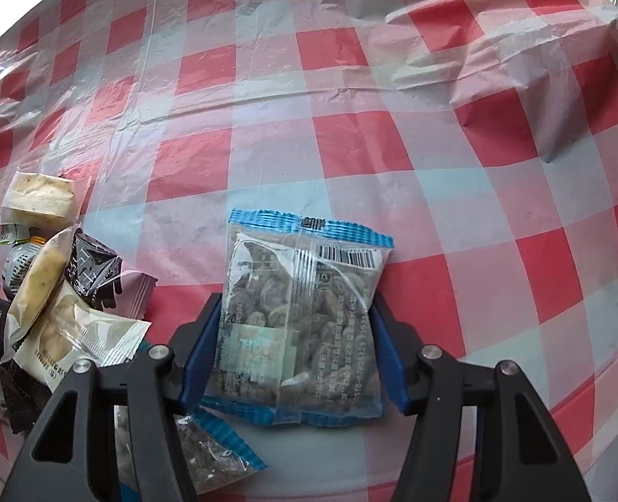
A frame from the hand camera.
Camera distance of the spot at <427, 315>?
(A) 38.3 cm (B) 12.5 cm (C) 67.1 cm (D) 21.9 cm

(B)

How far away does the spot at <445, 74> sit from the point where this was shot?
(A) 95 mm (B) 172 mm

(B)

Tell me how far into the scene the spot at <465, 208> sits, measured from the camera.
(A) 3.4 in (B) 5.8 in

(B)

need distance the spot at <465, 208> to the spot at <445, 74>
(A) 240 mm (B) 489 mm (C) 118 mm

(C)

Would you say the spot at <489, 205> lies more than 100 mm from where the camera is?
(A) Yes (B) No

(A)

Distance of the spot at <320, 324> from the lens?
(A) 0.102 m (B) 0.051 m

(A)

